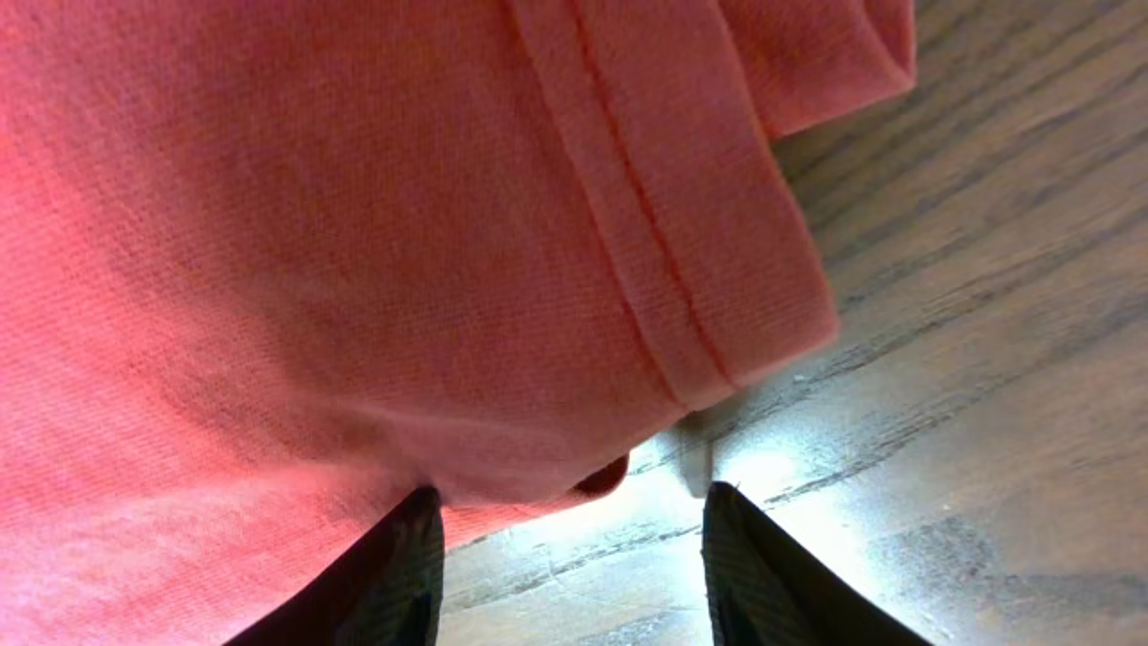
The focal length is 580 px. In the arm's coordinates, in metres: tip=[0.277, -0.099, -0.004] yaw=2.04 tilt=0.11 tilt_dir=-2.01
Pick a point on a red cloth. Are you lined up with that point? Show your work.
Red cloth: at (404, 239)
Where the gripper would land: (572, 492)
Error right in the image ≈ -0.017 m
Error up in the image ≈ 0.051 m
Image right, in the arm's axes = (cos(yaw), sin(yaw)) = (cos(2.04), sin(2.04)) = (-0.452, 0.892)
Image up, in the arm's axes = (-sin(yaw), cos(yaw)) = (-0.892, -0.452)
Move = error right × image right + error up × image up = -0.017 × (-0.452, 0.892) + 0.051 × (-0.892, -0.452) = (-0.038, -0.038) m
Target = tip + move = (0.277, -0.099) + (-0.038, -0.038) = (0.239, -0.137) m
Distance to move = √((-0.038)² + (-0.038)²) = 0.054 m
Lined up (within 0.02 m)? 0.054 ≥ 0.02, so no
